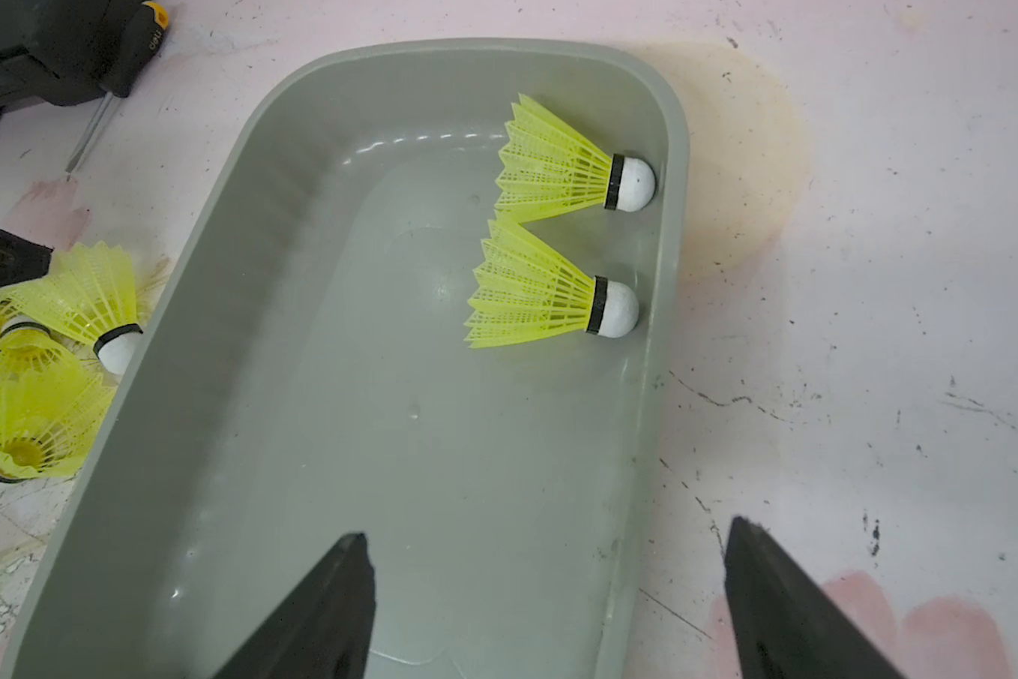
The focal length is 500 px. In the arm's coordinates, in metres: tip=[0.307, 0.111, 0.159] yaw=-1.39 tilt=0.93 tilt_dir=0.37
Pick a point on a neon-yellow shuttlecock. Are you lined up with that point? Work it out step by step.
Neon-yellow shuttlecock: at (79, 301)
Going straight down, the gripper lands at: (610, 546)
Offset right in the image ≈ -0.341 m
Offset up in the image ≈ 0.125 m
Image right, in the arm's axes = (cos(yaw), sin(yaw)) = (cos(-1.39), sin(-1.39)) = (0.180, -0.984)
Image up, in the arm's axes = (-sin(yaw), cos(yaw)) = (0.984, 0.180)
Move = offset right × image right + offset up × image up = -0.341 × (0.180, -0.984) + 0.125 × (0.984, 0.180) = (0.062, 0.358) m
Goal = tip + move = (0.307, 0.111) + (0.062, 0.358) = (0.369, 0.469) m
Distance to move = √(0.062² + 0.358²) = 0.363 m
Lined up (within 0.02 m)? 0.363 ≥ 0.02, so no
